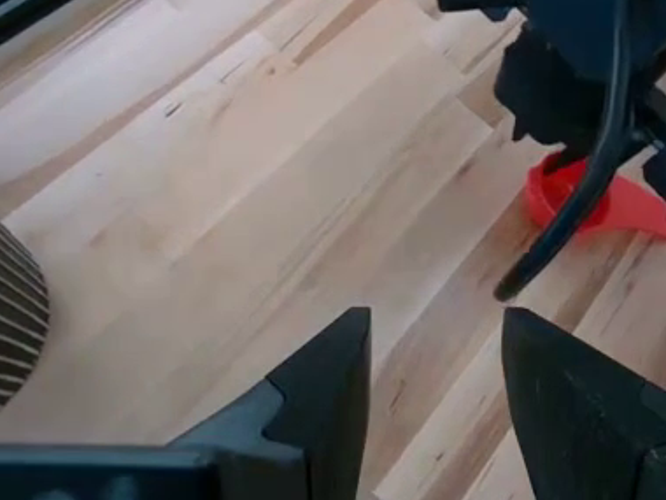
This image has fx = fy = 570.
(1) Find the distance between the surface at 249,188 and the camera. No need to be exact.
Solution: Looks like 38 cm.
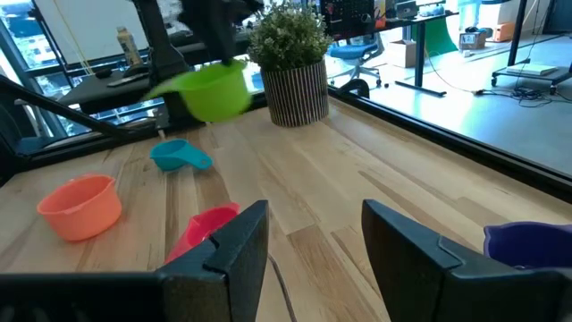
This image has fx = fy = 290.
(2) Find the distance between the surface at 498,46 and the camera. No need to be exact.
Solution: Looks like 387 cm.
